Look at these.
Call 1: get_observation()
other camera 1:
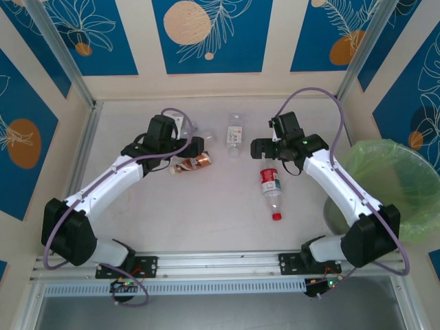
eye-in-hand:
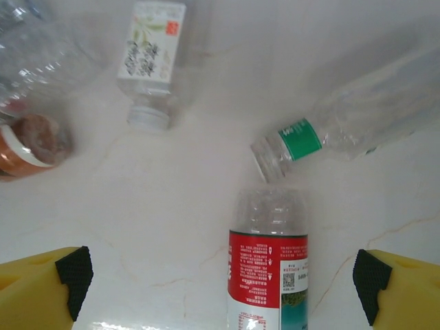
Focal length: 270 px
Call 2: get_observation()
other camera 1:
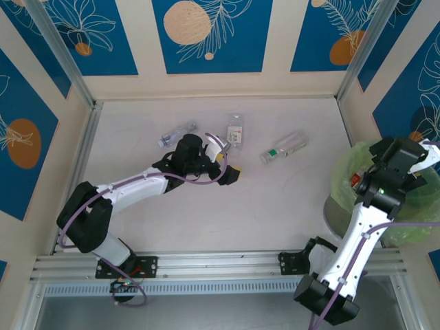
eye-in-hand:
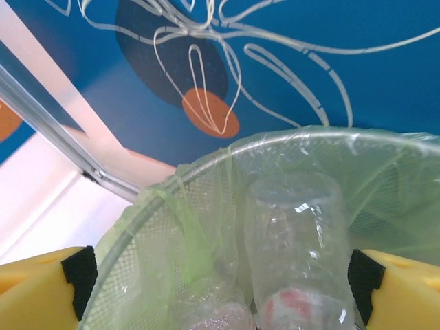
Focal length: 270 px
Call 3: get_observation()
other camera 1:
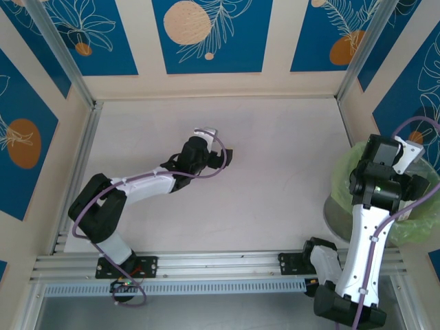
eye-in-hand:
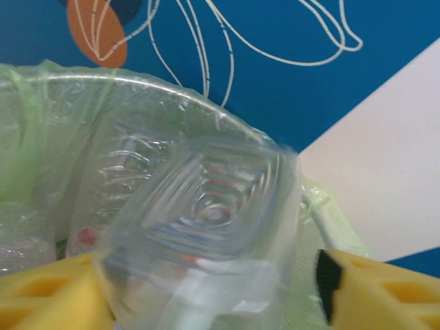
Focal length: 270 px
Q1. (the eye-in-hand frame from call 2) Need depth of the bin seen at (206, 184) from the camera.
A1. The bin seen at (206, 184) sits about 7.4 in away.

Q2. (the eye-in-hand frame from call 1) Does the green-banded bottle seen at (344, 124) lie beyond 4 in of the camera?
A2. yes

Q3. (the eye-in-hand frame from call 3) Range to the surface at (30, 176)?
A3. It's roughly 7.3 in from the lens.

